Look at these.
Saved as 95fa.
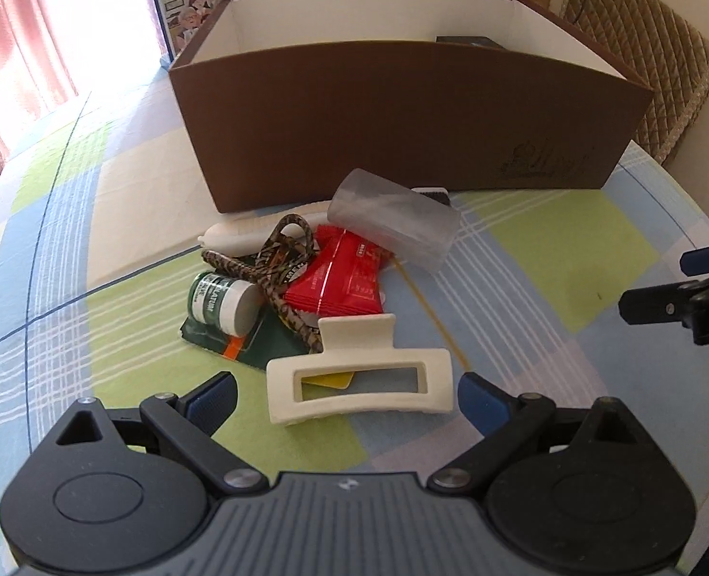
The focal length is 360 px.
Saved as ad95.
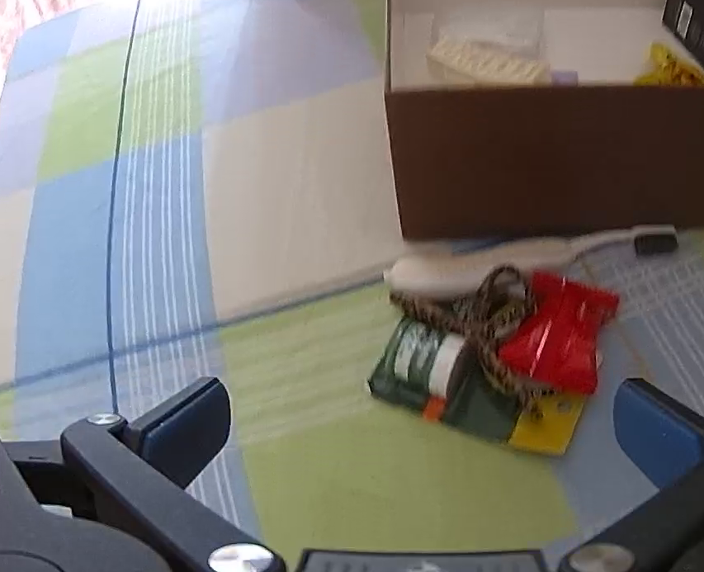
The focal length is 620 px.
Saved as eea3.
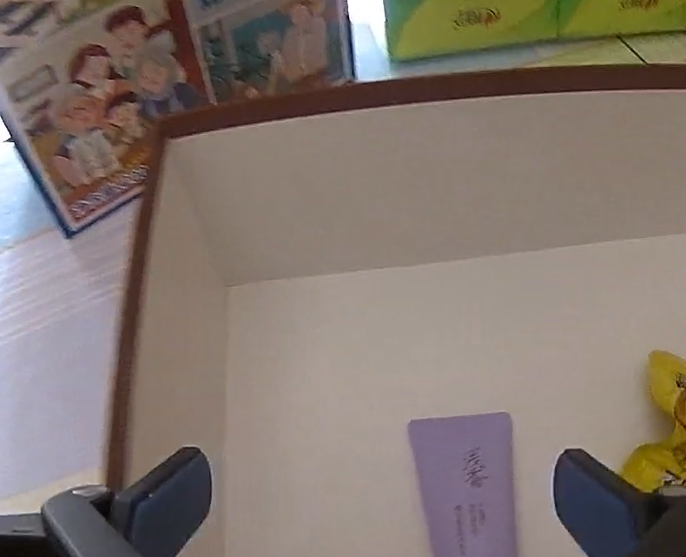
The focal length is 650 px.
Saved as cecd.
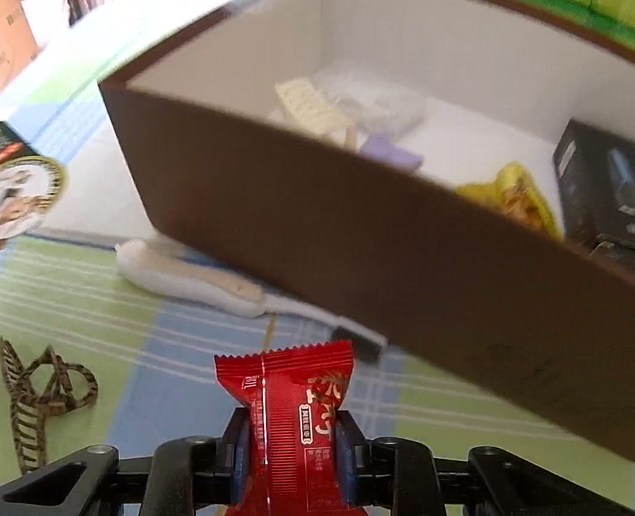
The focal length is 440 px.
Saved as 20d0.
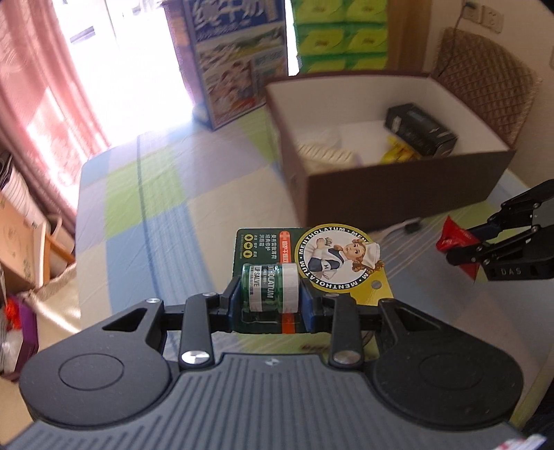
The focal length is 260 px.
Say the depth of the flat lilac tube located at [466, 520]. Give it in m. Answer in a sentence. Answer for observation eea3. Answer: The camera sees the flat lilac tube located at [466, 520] at a depth of 0.240 metres.
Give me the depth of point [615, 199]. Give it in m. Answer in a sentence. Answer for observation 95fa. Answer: Point [615, 199] sits 0.267 metres from the camera.
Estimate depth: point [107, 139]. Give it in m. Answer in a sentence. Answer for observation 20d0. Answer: From where the picture was taken, point [107, 139] is about 1.159 metres away.
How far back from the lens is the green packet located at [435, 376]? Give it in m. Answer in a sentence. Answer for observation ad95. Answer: The distance from the camera to the green packet located at [435, 376] is 0.301 metres.
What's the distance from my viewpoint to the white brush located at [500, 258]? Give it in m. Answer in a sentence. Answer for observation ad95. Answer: Judging by eye, the white brush located at [500, 258] is 0.346 metres from the camera.
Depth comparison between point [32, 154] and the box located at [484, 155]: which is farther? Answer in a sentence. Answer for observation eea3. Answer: From the camera's viewpoint, the farther of point [32, 154] and the box located at [484, 155] is point [32, 154].
